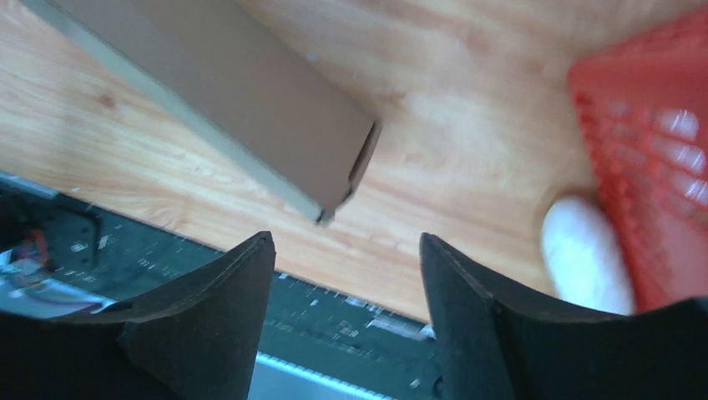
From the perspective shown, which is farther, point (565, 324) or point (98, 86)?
point (98, 86)

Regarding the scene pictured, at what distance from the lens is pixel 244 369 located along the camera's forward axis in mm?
107

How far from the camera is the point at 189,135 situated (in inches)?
12.99

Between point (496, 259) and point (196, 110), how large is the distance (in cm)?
28.9

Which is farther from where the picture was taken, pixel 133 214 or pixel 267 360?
pixel 267 360

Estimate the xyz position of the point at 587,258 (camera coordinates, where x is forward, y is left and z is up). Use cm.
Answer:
(27.4, -18.3, -4.7)

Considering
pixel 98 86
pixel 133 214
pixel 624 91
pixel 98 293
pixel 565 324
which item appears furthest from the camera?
pixel 98 293

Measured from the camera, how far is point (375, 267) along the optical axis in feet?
1.177

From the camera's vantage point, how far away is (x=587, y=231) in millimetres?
273

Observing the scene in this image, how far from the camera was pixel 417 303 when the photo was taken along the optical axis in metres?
0.369

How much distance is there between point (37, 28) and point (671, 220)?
48.3 centimetres

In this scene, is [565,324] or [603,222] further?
[603,222]

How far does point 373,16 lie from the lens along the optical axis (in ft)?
0.895

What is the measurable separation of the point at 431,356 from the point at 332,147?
0.282m

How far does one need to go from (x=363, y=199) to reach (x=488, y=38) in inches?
6.51

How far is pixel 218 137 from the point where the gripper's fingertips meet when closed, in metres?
0.079

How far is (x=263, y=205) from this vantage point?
0.348 meters

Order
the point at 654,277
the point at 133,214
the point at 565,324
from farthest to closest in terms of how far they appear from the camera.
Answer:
the point at 133,214, the point at 654,277, the point at 565,324

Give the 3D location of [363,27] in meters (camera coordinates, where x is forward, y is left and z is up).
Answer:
(0.277, -0.010, 0.132)

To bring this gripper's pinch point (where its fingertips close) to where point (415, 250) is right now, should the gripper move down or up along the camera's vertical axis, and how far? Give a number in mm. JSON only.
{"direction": "down", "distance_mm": 33}

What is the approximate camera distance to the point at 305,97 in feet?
0.806

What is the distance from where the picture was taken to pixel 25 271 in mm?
412

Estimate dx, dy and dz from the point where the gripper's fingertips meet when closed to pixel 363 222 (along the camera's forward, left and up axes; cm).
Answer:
(19.2, -1.9, -0.6)

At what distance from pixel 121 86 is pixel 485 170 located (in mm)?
332

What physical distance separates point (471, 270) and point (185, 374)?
74mm

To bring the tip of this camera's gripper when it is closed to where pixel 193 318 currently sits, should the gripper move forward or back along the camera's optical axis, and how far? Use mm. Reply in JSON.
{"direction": "back", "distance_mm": 76}

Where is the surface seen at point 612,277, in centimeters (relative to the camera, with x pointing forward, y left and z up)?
(27.4, -20.2, -6.1)
